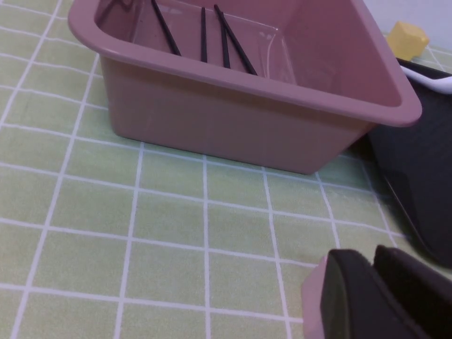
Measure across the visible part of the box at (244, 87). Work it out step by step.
Physical span ≈ 20.8 cm
Edge pixels: (105, 87), (411, 87)
Span in pixels = 411 − 105 = 306 px
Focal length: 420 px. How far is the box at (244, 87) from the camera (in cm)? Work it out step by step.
Depth = focal length × physical span ÷ span in pixels = 420 × 20.8 ÷ 306 = 28.5 cm
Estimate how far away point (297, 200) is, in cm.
31.9
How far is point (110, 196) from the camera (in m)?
0.273
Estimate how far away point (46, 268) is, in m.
0.228
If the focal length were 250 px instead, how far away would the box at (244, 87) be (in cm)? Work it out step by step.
Depth = focal length × physical span ÷ span in pixels = 250 × 20.8 ÷ 306 = 17.0 cm
